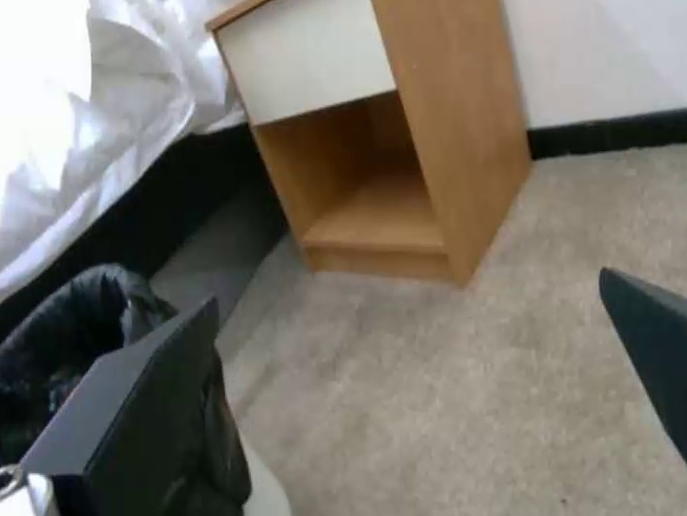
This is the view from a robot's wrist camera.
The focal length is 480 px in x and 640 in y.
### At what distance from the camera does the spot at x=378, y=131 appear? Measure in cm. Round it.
116 centimeters

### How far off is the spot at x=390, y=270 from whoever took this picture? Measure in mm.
905 millimeters

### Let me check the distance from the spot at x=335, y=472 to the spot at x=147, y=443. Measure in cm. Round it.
59 centimeters

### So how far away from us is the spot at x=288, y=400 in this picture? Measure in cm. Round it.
81 centimeters

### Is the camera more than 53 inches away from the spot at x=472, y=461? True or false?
false

